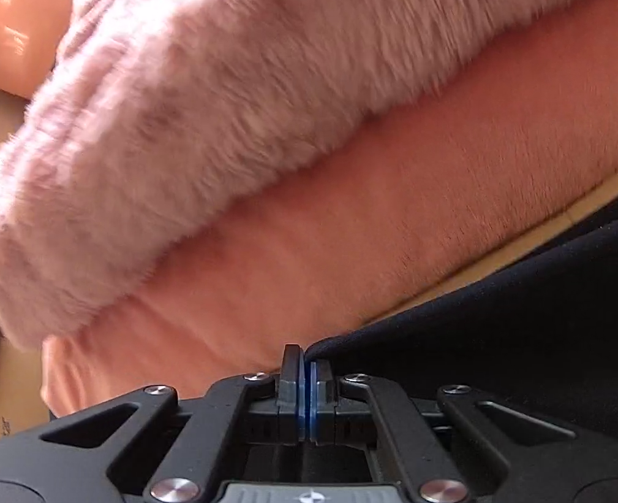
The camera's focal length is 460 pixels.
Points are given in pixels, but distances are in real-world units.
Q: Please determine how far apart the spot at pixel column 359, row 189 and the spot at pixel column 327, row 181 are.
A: 1.7 centimeters
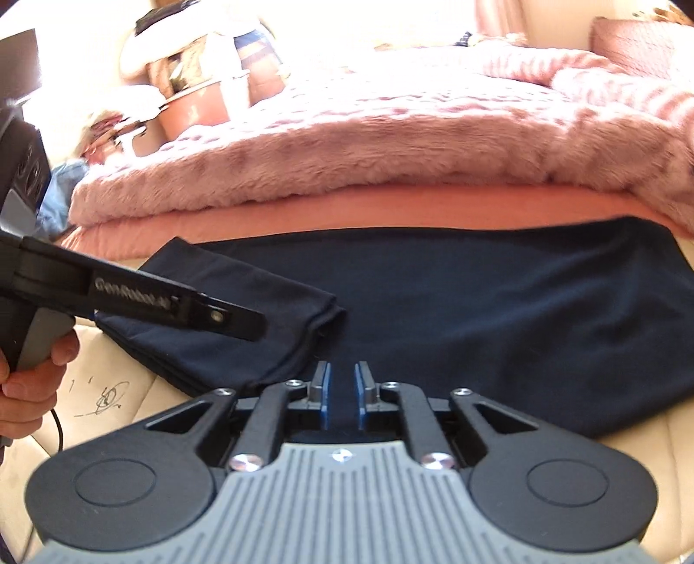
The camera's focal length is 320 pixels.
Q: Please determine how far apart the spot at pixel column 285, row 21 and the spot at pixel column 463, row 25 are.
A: 122.9 centimeters
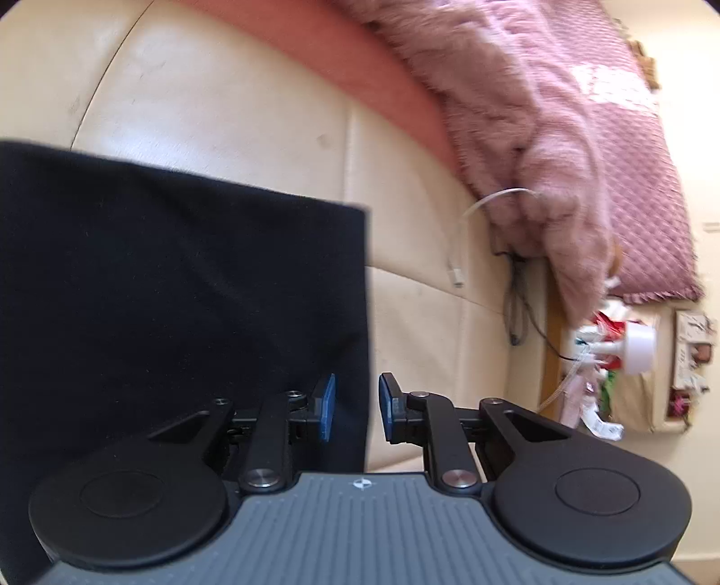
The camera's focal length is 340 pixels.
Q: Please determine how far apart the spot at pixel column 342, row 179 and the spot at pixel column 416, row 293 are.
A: 12.5 centimeters
